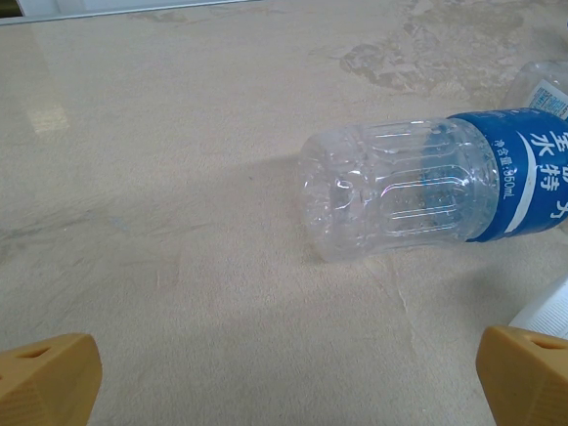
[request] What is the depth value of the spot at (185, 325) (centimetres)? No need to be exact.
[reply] 17 centimetres or so.
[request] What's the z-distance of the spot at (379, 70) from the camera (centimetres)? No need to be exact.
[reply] 32 centimetres.
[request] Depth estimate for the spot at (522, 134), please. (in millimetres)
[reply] That's 165 millimetres.
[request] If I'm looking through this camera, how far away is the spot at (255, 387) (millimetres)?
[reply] Its depth is about 152 millimetres.
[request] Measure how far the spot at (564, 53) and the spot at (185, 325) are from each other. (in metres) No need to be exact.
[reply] It's about 0.42 metres.
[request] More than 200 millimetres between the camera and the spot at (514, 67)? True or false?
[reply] True.
